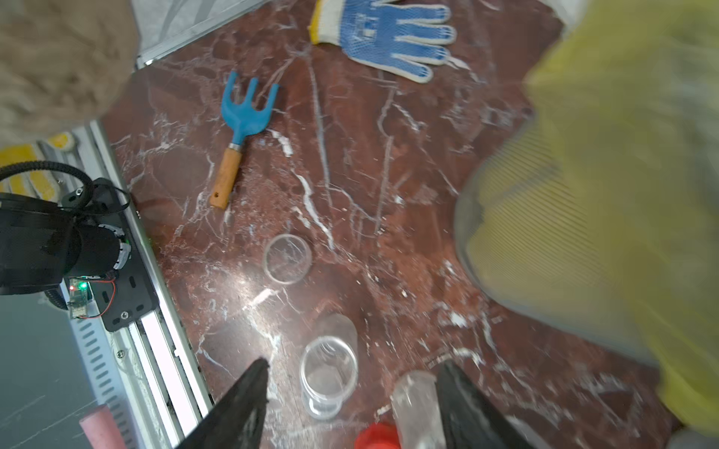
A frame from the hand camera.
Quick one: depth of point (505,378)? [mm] About 333 mm.
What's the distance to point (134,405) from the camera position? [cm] About 33.7 cm.
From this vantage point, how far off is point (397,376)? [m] About 0.336 m.
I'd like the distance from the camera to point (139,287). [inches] About 13.7 in.
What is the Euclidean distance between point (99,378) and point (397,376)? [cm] About 40.5 cm.
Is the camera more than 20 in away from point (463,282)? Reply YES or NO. NO.
